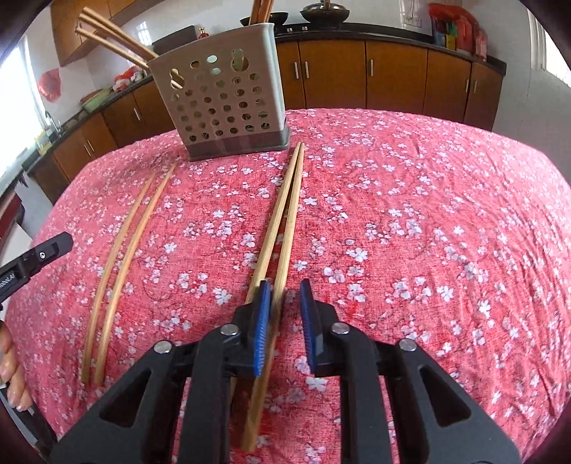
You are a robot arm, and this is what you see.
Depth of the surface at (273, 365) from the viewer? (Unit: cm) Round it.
10 centimetres.
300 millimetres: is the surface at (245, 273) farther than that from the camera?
No.
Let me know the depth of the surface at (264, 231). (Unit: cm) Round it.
16 centimetres.
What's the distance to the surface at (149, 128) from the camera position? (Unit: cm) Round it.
125 centimetres.
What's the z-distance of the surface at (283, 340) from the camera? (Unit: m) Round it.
0.11 metres.
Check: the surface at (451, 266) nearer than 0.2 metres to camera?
Yes.
